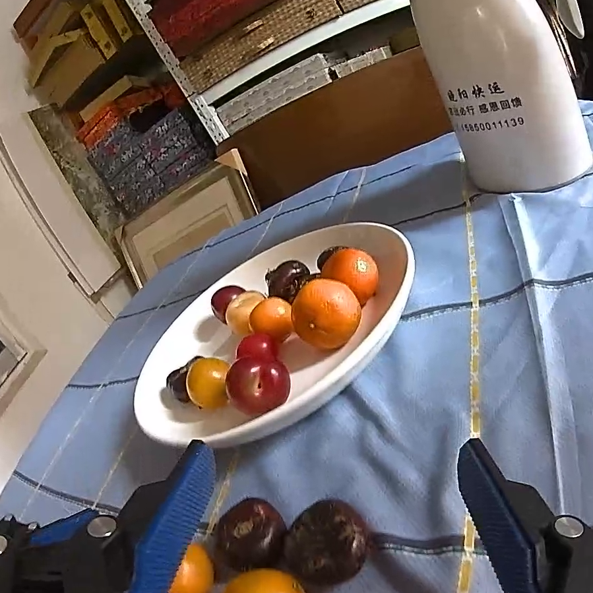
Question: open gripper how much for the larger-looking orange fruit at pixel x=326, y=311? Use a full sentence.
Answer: A grasp on the larger-looking orange fruit at pixel x=326, y=311 requires a jaw opening of about 45mm.

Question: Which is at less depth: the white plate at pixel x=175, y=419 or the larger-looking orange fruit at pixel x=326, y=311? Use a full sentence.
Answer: Checking the white plate at pixel x=175, y=419 against the larger-looking orange fruit at pixel x=326, y=311, the one with less depth is the larger-looking orange fruit.

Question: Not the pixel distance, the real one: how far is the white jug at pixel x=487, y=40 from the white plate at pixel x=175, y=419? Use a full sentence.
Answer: The 3D distance between the white jug at pixel x=487, y=40 and the white plate at pixel x=175, y=419 comes to 411mm.

